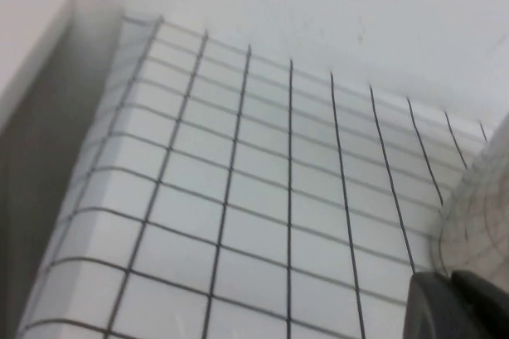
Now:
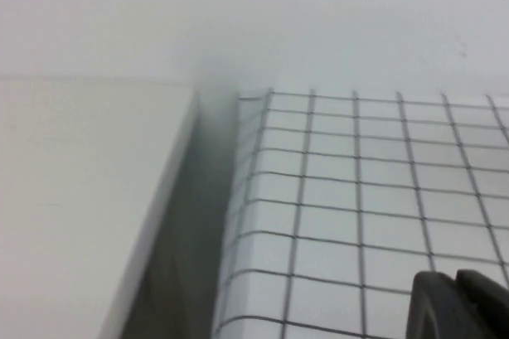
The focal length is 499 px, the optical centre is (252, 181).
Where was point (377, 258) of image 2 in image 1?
[238, 219]
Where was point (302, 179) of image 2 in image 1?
[177, 123]
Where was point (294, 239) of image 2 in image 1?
[157, 185]
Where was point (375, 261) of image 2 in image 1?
[236, 222]
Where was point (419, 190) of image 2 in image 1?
[291, 160]
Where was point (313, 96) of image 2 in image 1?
[206, 38]
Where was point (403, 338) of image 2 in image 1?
[248, 304]
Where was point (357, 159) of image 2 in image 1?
[239, 116]
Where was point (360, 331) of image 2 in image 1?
[207, 290]
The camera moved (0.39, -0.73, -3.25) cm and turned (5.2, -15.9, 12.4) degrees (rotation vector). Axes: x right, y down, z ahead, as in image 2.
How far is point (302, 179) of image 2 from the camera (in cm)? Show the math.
In image 1: (177, 123)
Lens distortion: small
Corrected for the turn = (177, 123) rotated by (-5.2, 15.9, -12.4) degrees = (310, 171)
Shift in x = 310 - 302 = 8 px, too small to triangulate
Estimated depth: about 44.8 cm
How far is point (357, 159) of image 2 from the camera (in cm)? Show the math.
In image 1: (239, 116)
Lens distortion: small
Corrected for the turn = (239, 116) rotated by (-5.2, 15.9, -12.4) degrees = (369, 150)
Shift in x = 369 - 357 = 12 px
Pixels from centre = 369 - 252 = 117 px
Depth = (focal length * move right - pixels from centre * move ahead) / shift = (499 * 0.39 - 117 * (-3.25)) / 12 = (194.61 - (-380.25)) / 12 = 574.86 / 12 = 47.9 cm
